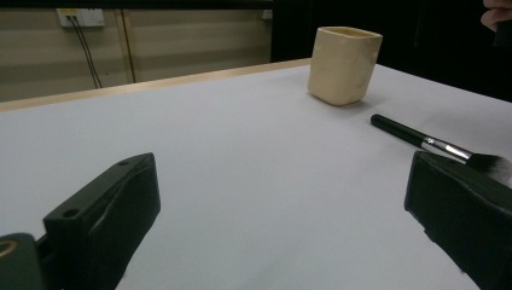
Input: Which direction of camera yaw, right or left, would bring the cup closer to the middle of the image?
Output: right
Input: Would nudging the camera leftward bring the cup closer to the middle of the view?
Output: no
